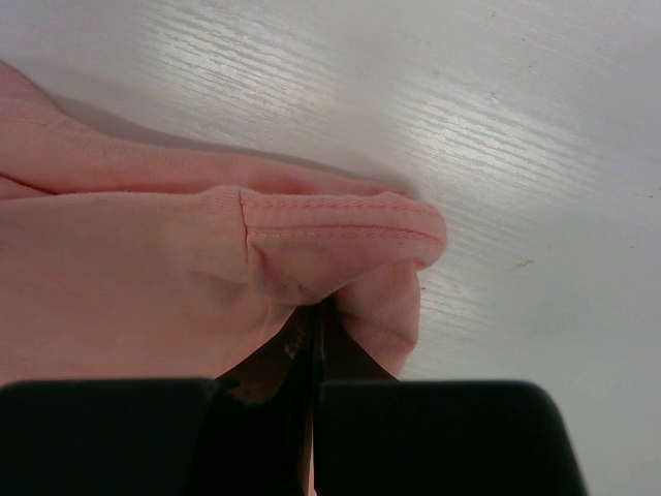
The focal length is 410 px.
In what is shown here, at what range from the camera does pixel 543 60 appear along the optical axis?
0.379 ft

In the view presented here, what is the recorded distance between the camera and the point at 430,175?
130 millimetres

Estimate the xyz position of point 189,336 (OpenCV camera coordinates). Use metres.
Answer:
(-0.051, 0.030, 0.146)

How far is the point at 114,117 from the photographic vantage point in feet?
0.418

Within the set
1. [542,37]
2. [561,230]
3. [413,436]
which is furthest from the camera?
[561,230]

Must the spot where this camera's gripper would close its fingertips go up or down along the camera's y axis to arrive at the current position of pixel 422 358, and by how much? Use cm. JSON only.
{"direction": "down", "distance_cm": 2.2}

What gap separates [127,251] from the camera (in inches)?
5.05

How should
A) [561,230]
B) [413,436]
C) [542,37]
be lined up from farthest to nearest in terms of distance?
[561,230], [542,37], [413,436]

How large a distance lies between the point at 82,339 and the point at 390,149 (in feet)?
0.425

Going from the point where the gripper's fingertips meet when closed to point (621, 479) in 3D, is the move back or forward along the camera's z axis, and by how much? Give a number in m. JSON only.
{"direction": "forward", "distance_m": 0.029}

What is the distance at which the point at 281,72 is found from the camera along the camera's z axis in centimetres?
12.0

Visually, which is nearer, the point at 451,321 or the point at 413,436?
the point at 413,436

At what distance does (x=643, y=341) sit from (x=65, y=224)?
204 mm

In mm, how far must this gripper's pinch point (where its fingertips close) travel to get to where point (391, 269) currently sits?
36

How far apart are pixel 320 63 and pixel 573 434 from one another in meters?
0.176

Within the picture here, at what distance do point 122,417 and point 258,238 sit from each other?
8.7 cm

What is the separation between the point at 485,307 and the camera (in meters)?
0.148

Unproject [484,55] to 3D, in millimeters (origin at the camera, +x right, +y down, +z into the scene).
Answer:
(44, -56, 116)

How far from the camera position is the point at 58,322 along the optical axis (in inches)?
5.73

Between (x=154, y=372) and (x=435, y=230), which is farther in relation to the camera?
(x=154, y=372)

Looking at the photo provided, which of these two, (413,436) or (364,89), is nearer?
(413,436)

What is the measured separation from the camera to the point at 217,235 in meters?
0.120

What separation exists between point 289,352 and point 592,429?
15.0 centimetres

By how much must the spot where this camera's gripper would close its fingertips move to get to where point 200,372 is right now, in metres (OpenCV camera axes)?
(-0.045, 0.027, 0.004)

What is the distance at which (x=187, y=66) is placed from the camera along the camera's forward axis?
12.1 cm

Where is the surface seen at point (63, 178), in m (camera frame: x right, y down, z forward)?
(-0.081, -0.022, 0.122)

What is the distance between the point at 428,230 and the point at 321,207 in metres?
0.033
